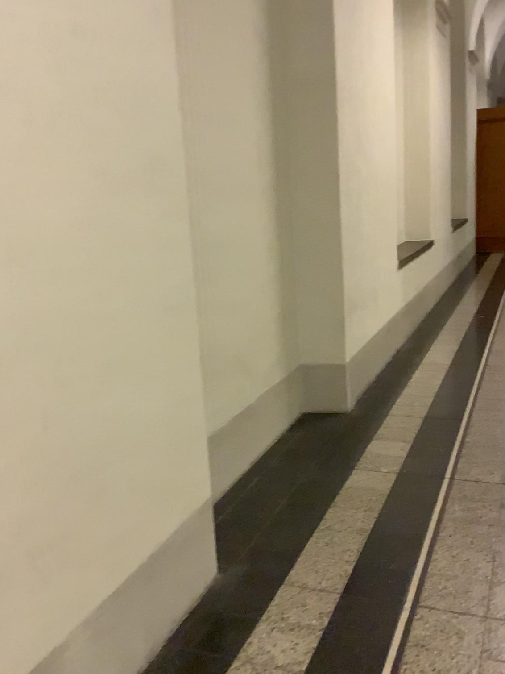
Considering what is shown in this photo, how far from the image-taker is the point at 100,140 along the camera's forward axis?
1768 millimetres

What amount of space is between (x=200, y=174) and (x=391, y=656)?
74.8 inches

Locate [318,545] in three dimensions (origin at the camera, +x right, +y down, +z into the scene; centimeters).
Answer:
(24, 76, 262)

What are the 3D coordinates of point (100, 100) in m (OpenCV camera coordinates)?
(-0.38, -0.59, 1.76)

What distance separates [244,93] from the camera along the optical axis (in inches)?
130

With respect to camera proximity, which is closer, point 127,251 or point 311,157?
point 127,251

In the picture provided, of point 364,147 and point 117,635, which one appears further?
point 364,147

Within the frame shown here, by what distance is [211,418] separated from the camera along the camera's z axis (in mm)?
3007

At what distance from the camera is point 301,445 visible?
3.64 m

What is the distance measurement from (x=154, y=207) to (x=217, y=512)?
142 centimetres

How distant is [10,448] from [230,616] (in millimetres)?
1062

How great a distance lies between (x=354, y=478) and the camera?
3.19 metres

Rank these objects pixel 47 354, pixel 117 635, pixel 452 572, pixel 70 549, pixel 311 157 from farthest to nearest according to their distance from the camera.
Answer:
pixel 311 157 → pixel 452 572 → pixel 117 635 → pixel 70 549 → pixel 47 354

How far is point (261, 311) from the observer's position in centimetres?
357

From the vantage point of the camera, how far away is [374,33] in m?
4.58

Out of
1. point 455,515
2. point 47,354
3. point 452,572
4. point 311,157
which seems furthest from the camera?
point 311,157

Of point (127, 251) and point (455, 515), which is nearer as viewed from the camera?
point (127, 251)

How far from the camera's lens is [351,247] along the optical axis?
416 centimetres

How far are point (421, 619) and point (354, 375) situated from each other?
90.5 inches

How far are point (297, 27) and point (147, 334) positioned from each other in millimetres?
2432

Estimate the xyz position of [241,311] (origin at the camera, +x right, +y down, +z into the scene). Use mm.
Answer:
(-53, -120, 3312)

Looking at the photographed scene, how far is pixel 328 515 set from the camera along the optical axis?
2859mm

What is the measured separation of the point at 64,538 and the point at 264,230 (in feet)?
7.31
